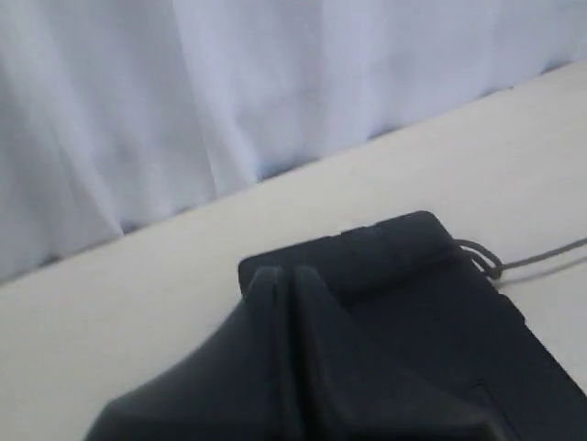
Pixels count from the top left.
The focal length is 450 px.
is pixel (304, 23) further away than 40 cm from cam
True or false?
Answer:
True.
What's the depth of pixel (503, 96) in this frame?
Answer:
74.5 cm.
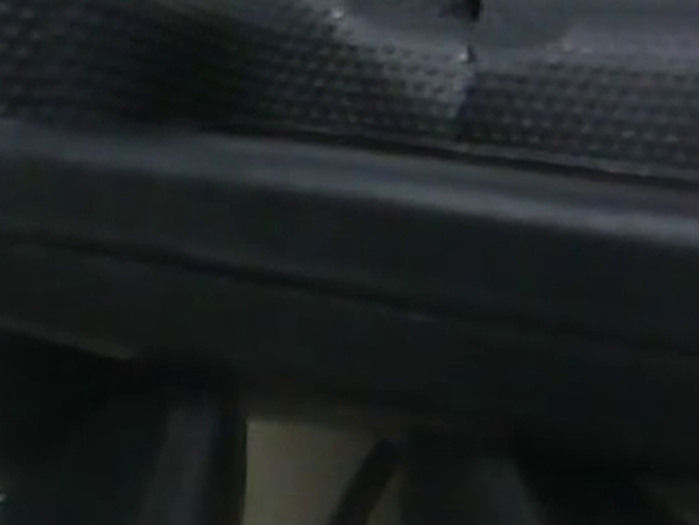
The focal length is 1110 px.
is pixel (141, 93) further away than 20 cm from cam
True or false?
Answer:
False.
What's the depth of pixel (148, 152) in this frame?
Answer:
9.0 cm.
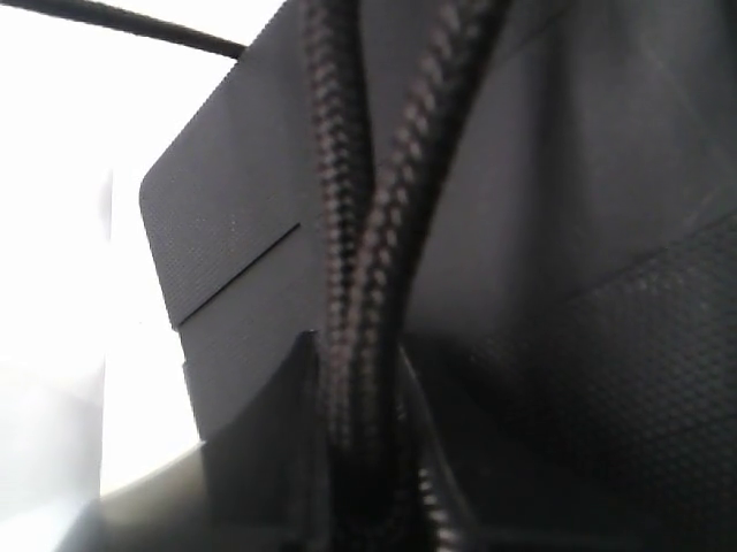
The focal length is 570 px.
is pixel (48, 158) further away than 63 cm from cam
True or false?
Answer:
False.
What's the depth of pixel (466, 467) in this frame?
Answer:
6.8 cm.
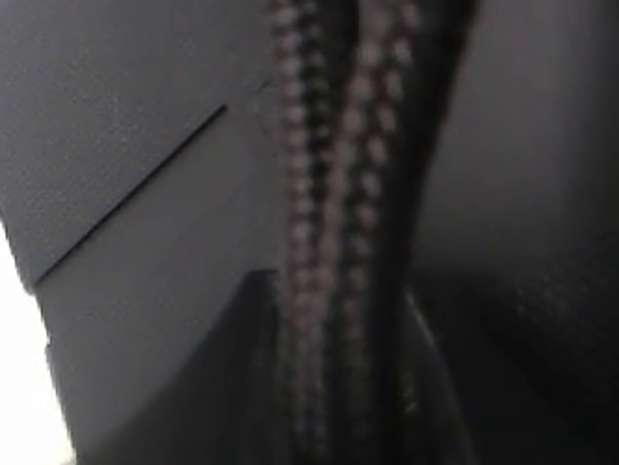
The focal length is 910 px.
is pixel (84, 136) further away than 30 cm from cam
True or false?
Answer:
False.
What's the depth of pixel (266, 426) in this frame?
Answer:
8.2 cm.
